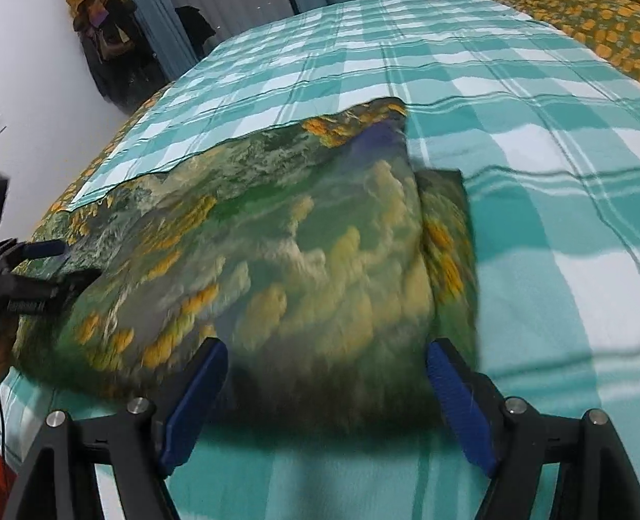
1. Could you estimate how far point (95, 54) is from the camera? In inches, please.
Around 55.1 in.
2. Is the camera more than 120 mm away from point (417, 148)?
Yes.
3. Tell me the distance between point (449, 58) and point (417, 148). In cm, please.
Around 32.3 cm.
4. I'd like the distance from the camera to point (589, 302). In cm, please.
Around 14.2 cm.
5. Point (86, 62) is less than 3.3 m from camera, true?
Yes.
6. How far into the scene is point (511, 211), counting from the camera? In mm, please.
Around 211 mm.
